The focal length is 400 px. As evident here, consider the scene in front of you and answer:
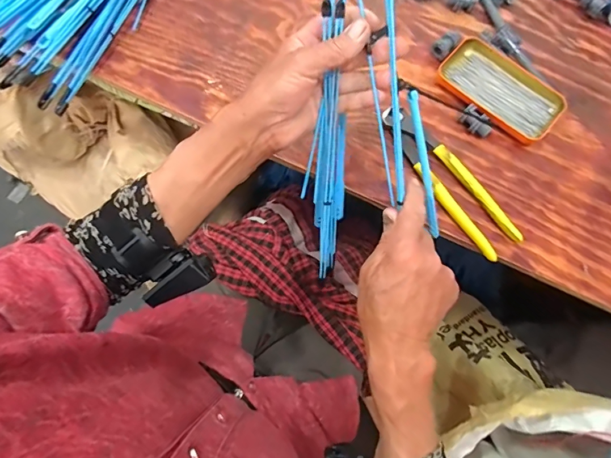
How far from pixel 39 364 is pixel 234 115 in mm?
218

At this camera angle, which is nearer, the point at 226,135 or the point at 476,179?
the point at 226,135

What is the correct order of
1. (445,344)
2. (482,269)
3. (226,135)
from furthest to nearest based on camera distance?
(482,269), (445,344), (226,135)

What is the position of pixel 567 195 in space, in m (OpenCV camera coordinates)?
(0.301, -0.039, 0.460)

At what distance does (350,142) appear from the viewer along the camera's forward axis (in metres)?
0.46

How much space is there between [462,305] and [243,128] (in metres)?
0.75

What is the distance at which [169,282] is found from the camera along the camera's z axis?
378 millimetres

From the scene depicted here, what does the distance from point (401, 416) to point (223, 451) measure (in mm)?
141

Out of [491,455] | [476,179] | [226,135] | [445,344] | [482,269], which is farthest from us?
[482,269]

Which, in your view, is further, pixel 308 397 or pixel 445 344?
pixel 445 344

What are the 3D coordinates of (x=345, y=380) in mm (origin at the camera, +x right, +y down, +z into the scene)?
(59, 224, 591)

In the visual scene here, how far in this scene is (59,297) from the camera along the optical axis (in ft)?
0.98

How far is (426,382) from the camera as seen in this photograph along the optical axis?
0.33 metres

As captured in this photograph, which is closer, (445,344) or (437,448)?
(437,448)

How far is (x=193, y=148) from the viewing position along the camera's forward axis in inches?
13.31

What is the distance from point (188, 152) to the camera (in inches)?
13.38

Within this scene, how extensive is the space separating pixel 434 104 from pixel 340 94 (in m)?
0.18

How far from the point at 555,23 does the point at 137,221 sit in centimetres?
58.2

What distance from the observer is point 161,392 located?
29.5 centimetres

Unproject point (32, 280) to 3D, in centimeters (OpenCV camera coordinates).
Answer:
(-19.9, 3.8, 29.2)

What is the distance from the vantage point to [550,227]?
17.56 inches

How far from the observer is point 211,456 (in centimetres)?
26.9

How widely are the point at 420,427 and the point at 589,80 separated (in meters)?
0.48
